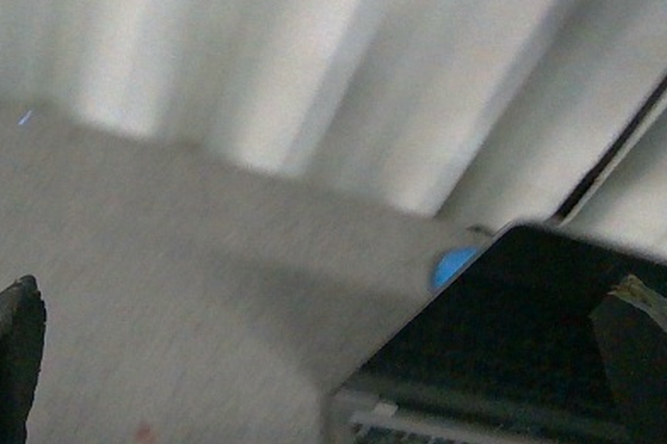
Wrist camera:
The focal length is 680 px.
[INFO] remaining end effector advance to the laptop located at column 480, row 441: 220 mm
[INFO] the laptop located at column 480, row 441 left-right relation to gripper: Right
